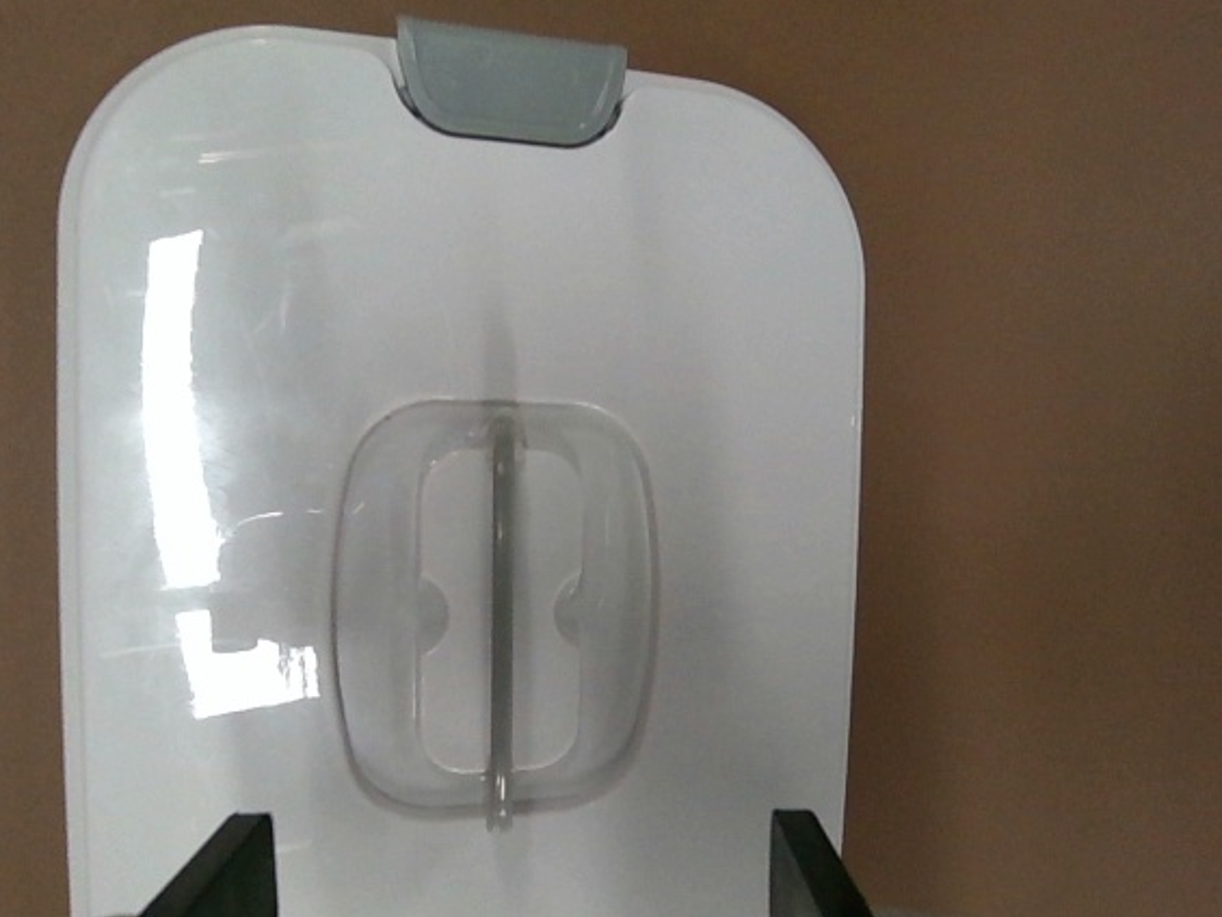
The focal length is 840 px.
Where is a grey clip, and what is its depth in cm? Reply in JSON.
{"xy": [487, 83], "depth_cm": 23.3}
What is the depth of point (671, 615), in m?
0.261
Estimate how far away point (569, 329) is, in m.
0.247
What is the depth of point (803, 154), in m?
0.260
